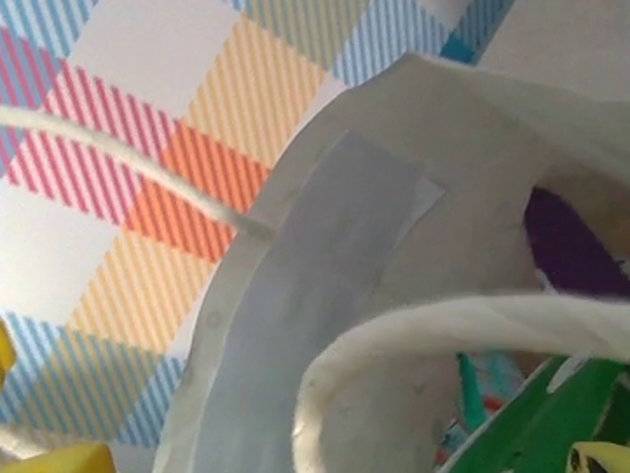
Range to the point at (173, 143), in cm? 49 cm.
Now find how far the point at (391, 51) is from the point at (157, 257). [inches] 10 in.
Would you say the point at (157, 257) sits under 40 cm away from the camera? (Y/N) N.
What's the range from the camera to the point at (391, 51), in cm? 55 cm.
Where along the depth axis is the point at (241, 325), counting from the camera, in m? 0.20 m.
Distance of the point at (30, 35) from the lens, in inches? 16 in.
